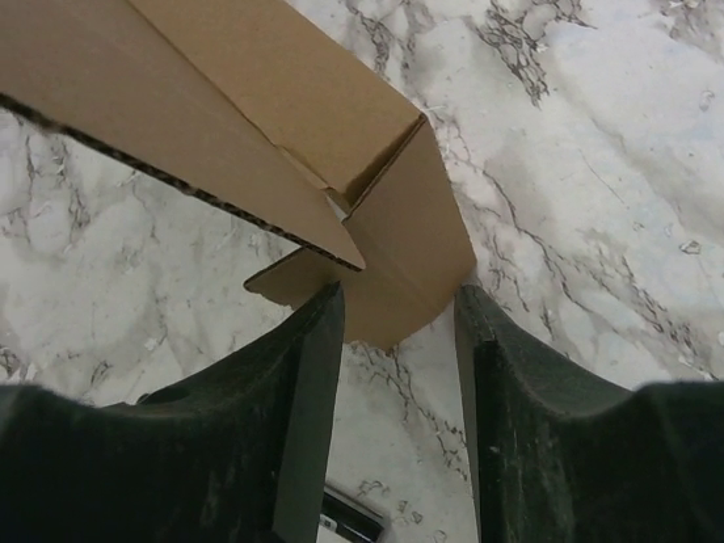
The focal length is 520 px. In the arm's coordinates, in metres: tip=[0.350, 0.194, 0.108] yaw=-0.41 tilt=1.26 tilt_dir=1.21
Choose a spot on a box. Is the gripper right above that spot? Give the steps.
Box: pixel (272, 146)
Going straight down, the gripper lands at: (398, 294)
Gap right in the image: about -0.024 m
Gap up in the image: about 0.028 m
Image right, in the arm's axes = (cos(yaw), sin(yaw)) = (cos(-0.41), sin(-0.41)) = (0.917, -0.399)
Image up, in the arm's axes = (-sin(yaw), cos(yaw)) = (0.399, 0.917)
Move = gap right * image right + gap up * image up = -0.024 * (0.917, -0.399) + 0.028 * (0.399, 0.917) = (-0.011, 0.035) m
New position = tip + move = (0.350, 0.194) + (-0.011, 0.035) = (0.339, 0.229) m
Distance to move = sqrt((-0.011)^2 + 0.035^2) = 0.037 m
Lined up (within 0.02 m)? 0.037 >= 0.02, so no
